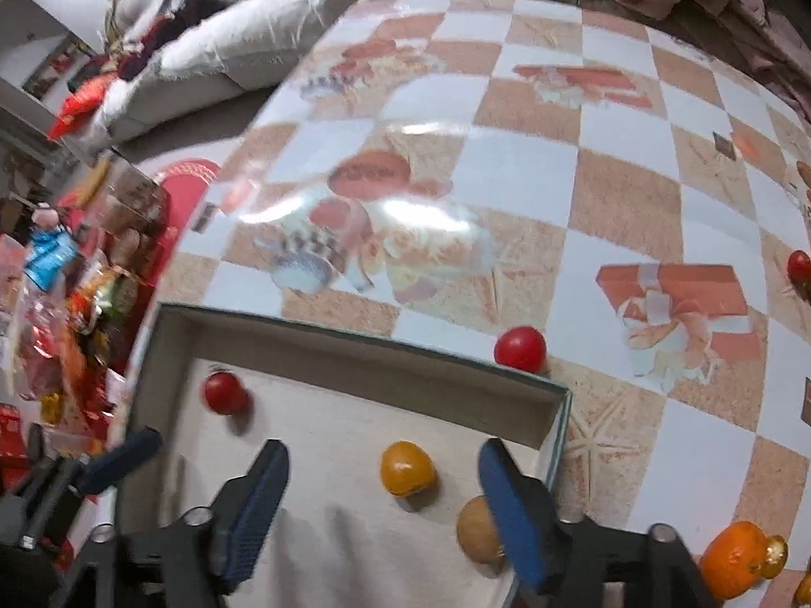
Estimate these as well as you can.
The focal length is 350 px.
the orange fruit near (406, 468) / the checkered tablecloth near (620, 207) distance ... 6.5 inches
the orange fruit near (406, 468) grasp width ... 0.8 inches
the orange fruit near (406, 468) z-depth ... 5.0 inches
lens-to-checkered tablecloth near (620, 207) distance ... 5.5 inches
